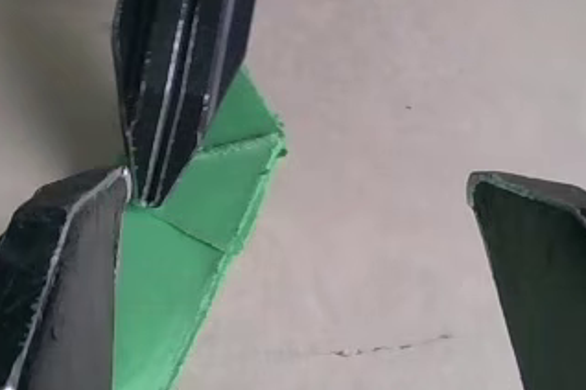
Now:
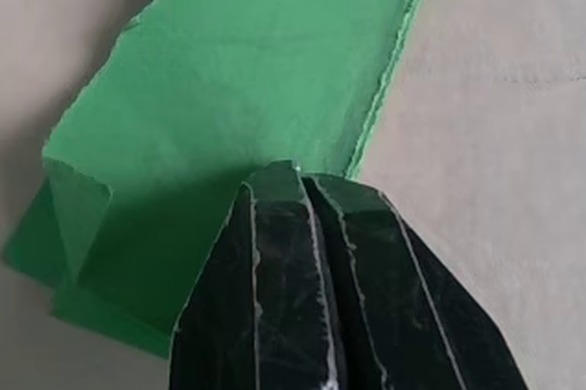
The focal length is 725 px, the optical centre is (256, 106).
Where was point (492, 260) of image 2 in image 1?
out of view
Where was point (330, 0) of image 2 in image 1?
[149, 286]
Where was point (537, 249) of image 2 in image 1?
out of view
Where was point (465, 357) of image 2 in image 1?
on the gripper
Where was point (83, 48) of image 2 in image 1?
out of view
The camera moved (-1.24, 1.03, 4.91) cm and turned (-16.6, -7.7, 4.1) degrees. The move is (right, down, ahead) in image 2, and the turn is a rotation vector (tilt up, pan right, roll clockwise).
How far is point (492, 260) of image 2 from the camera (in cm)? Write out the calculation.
Same point in image 1: out of view, so can't triangulate
Depth ~ 10.9 cm
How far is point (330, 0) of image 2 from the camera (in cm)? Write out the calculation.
Same point in image 1: (149, 286)
Lens distortion: small
Corrected for the turn = (149, 286) rotated by (16.6, 7.7, -4.1) degrees = (255, 75)
Disparity in x = 255 - 330 = -75 px
Pixels from centre = 255 - 256 = -1 px
Depth = (focal length * move right - pixels from centre * move ahead) / disparity = (725 * (-1.24) - (-1) * 4.91) / (-75) = (-899 - (-4.91)) / (-75) = -894.09 / (-75) = 11.9 cm
